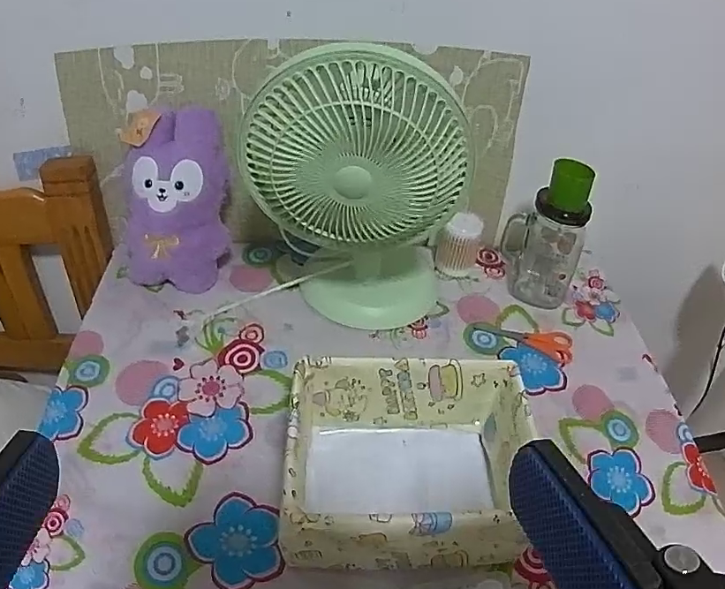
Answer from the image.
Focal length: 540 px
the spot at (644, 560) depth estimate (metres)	0.07
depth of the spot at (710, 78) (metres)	0.64
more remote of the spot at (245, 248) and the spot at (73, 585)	spot at (245, 248)
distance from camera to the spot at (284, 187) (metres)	0.48
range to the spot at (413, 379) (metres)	0.47
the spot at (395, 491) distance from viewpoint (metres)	0.46
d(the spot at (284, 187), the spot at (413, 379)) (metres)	0.21
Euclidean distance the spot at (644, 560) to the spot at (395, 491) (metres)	0.41
